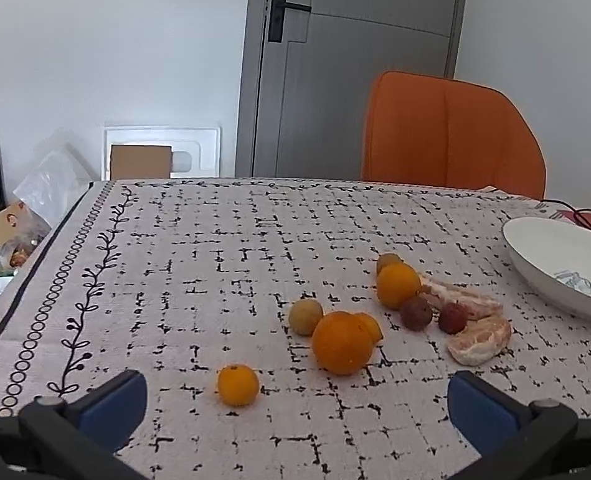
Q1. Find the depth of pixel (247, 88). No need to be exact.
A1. 1.7 m

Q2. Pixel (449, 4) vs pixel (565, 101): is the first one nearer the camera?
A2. no

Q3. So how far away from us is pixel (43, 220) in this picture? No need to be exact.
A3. 1.6 m

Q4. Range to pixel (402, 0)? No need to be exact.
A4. 1.7 m

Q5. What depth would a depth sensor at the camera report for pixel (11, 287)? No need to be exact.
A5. 0.3 m

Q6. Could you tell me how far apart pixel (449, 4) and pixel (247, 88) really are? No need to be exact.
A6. 0.9 m

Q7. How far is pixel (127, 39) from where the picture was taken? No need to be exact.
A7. 1.6 m

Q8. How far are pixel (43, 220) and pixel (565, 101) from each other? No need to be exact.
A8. 1.8 m

